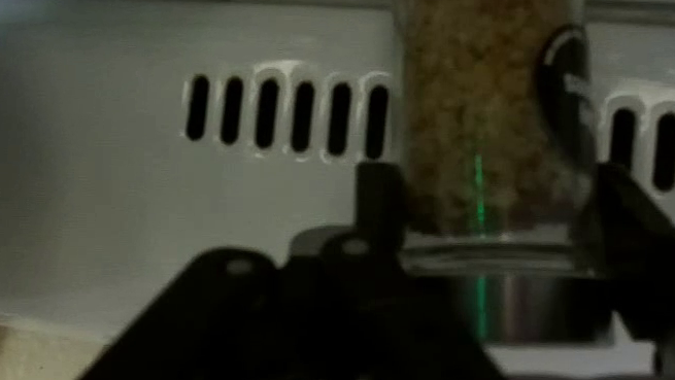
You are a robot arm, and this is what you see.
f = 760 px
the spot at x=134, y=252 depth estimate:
22.8cm
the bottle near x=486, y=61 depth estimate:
15.5cm
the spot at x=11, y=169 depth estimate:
24.0cm
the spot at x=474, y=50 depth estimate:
15.6cm
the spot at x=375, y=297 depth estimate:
10.7cm
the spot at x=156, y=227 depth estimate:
22.6cm
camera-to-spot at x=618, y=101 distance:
19.3cm
